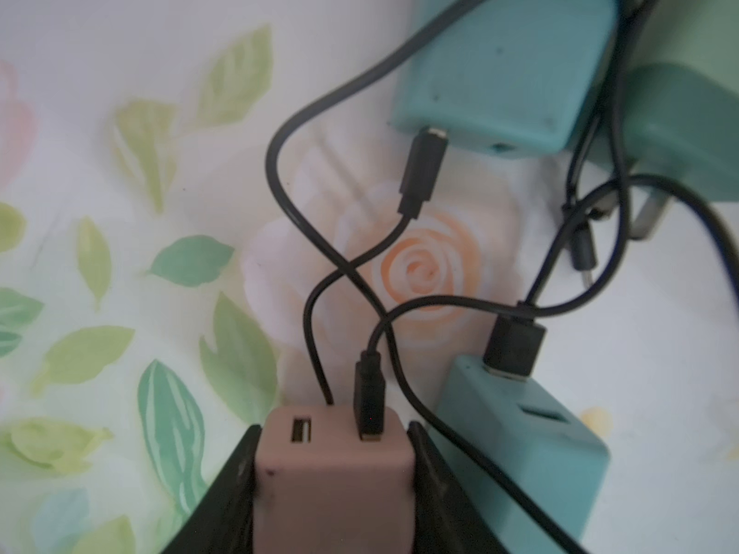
Q1. fingertips—the pink adapter at (325, 484) distance?
A: 2 cm B: 24 cm C: 5 cm D: 11 cm
A1. A

